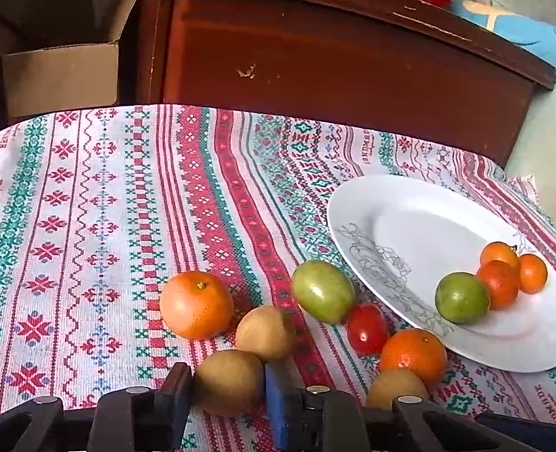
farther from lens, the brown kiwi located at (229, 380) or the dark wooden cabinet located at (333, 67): the dark wooden cabinet
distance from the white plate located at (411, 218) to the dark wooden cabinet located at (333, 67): 5.7 in
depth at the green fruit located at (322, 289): 8.2 in
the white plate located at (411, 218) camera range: 12.7 in
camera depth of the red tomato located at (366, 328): 7.8 in
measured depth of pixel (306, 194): 12.4 in
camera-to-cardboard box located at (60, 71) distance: 14.8 in
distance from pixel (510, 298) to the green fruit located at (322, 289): 5.3 in
